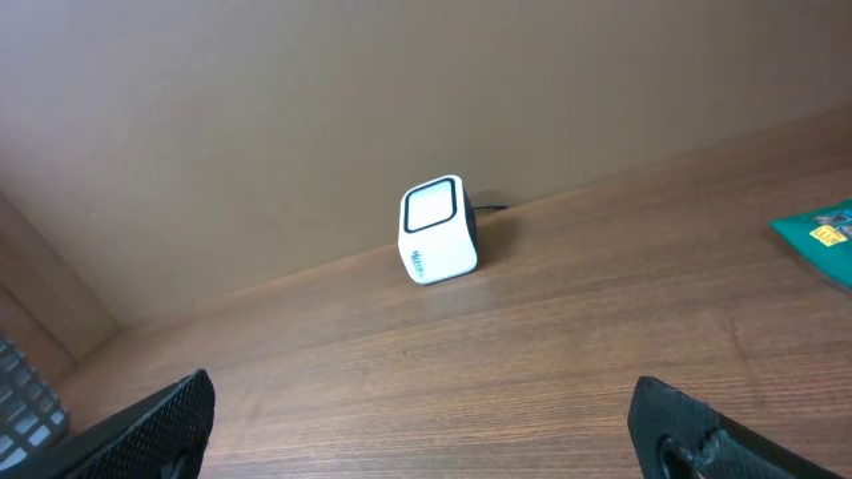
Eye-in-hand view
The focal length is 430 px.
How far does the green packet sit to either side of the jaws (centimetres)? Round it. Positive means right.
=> 30
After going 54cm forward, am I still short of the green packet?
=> no
